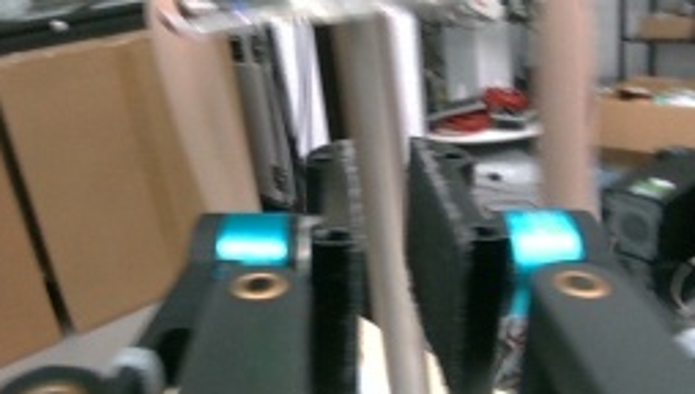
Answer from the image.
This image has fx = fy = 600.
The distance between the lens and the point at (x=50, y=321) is 1.9m.
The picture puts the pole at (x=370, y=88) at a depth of 0.2m.
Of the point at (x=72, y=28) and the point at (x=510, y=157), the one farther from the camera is the point at (x=510, y=157).
